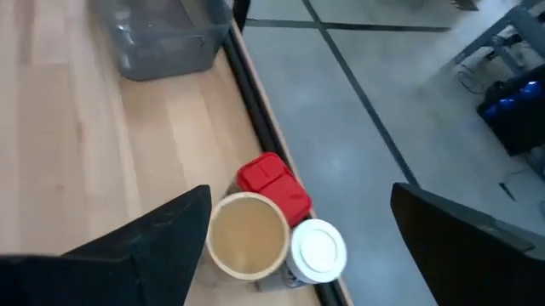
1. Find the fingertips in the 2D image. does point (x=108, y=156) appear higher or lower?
Higher
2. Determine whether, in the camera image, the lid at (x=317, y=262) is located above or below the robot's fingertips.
Below
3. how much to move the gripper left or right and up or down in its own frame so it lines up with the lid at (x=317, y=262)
Right by 2.1 cm; down by 8.6 cm
